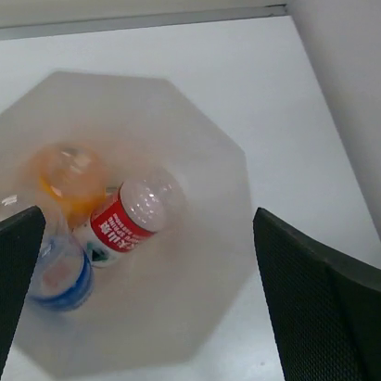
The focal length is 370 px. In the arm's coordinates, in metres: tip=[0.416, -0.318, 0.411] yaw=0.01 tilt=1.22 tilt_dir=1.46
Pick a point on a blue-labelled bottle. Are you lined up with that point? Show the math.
Blue-labelled bottle: pixel (64, 280)
Spot straight below the gripper: (84, 259)
Offset right in the image ≈ -0.019 m
Offset up in the image ≈ -0.021 m
Image right, in the arm's axes = (cos(yaw), sin(yaw)) = (cos(0.01), sin(0.01)) = (1.000, 0.010)
Image up, in the arm's axes = (-sin(yaw), cos(yaw)) = (-0.010, 1.000)
Move = offset right × image right + offset up × image up = -0.019 × (1.000, 0.010) + (-0.021) × (-0.010, 1.000) = (-0.019, -0.021) m
Target = tip + move = (0.416, -0.318) + (-0.019, -0.021) = (0.397, -0.339) m
Distance to move = √((-0.019)² + (-0.021)²) = 0.028 m
Lined up (within 0.02 m)? 0.028 ≥ 0.02, so no
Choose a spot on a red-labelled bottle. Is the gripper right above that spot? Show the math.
Red-labelled bottle: pixel (129, 222)
Spot straight below the gripper: (84, 259)
Offset right in the image ≈ 0.038 m
Offset up in the image ≈ 0.036 m
Image right, in the arm's axes = (cos(yaw), sin(yaw)) = (cos(0.01), sin(0.01)) = (1.000, 0.010)
Image up, in the arm's axes = (-sin(yaw), cos(yaw)) = (-0.010, 1.000)
Move = offset right × image right + offset up × image up = 0.038 × (1.000, 0.010) + 0.036 × (-0.010, 1.000) = (0.038, 0.036) m
Target = tip + move = (0.416, -0.318) + (0.038, 0.036) = (0.454, -0.282) m
Distance to move = √(0.038² + 0.036²) = 0.052 m
Lined up (within 0.02 m)? 0.052 ≥ 0.02, so no
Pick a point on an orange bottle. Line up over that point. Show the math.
Orange bottle: pixel (71, 173)
Spot straight below the gripper: (84, 259)
Offset right in the image ≈ -0.021 m
Offset up in the image ≈ 0.087 m
Image right, in the arm's axes = (cos(yaw), sin(yaw)) = (cos(0.01), sin(0.01)) = (1.000, 0.010)
Image up, in the arm's axes = (-sin(yaw), cos(yaw)) = (-0.010, 1.000)
Move = offset right × image right + offset up × image up = -0.021 × (1.000, 0.010) + 0.087 × (-0.010, 1.000) = (-0.022, 0.087) m
Target = tip + move = (0.416, -0.318) + (-0.022, 0.087) = (0.394, -0.231) m
Distance to move = √((-0.022)² + 0.087²) = 0.090 m
Lined up before the move (within 0.02 m)? 0.090 ≥ 0.02, so no
